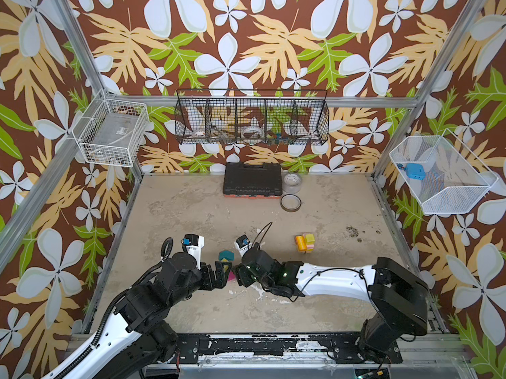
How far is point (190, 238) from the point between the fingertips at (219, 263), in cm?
14.0
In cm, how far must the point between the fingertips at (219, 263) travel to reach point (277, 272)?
17.9
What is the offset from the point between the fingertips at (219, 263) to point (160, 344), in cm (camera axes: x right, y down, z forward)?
-14.3, 18.4, -9.4
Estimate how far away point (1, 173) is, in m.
0.55
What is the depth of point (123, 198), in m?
1.12
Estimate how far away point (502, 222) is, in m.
0.64
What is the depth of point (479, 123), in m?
0.71
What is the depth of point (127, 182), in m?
1.18
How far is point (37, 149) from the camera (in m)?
0.65
